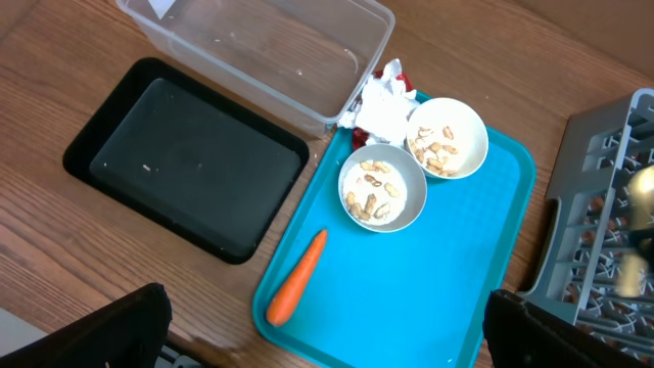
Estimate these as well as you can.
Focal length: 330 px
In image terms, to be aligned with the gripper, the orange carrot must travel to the right.
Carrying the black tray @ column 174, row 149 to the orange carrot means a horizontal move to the right in the frame.
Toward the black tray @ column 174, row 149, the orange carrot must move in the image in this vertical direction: up.
